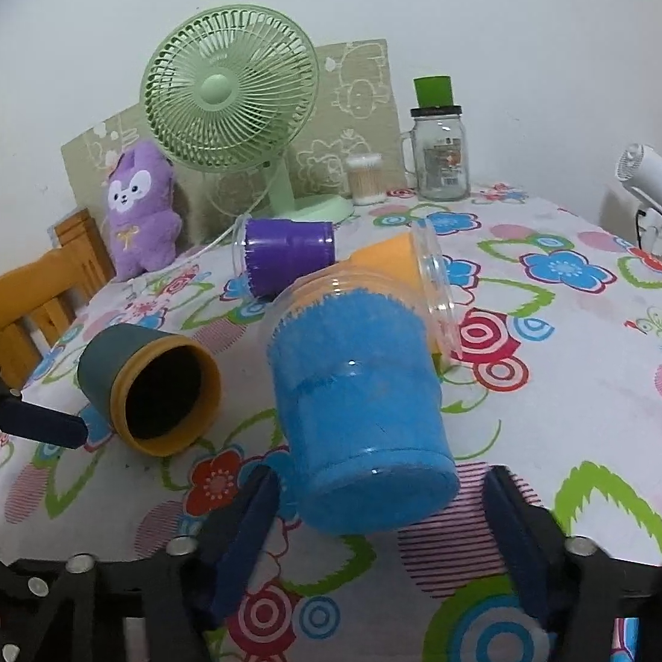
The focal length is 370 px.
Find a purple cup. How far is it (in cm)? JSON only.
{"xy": [284, 251], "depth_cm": 27.2}
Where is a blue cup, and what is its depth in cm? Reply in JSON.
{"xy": [357, 384], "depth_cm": 11.0}
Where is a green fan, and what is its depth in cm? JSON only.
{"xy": [230, 84], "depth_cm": 27.6}
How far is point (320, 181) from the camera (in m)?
0.559
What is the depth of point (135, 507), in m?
0.153
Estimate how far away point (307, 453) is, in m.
0.104
